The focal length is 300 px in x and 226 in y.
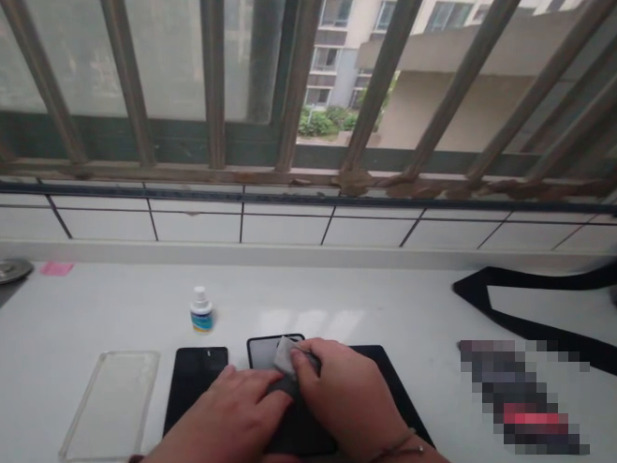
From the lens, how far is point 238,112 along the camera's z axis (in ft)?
1.79

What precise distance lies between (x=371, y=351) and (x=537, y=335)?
11.54 inches

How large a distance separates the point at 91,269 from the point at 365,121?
20.94 inches

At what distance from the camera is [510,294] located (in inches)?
22.01

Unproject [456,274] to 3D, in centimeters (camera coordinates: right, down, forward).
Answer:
(26.8, 11.3, 61.3)

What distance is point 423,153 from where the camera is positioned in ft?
1.70

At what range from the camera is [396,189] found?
0.53m

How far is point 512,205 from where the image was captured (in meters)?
0.59

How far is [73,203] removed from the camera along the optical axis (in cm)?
42.7

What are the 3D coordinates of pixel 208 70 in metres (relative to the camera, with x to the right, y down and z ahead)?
(-0.120, -0.245, 0.383)

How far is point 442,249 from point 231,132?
485 mm

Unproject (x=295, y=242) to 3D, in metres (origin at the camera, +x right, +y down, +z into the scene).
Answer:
(-0.026, 0.028, 0.561)

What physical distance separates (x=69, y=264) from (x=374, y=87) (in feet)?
1.94

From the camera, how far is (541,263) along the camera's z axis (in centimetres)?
67.8

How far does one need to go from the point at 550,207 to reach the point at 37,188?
0.82 meters

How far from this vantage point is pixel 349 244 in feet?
1.92

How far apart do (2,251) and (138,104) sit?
40.4 cm

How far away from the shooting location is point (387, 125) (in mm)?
2803
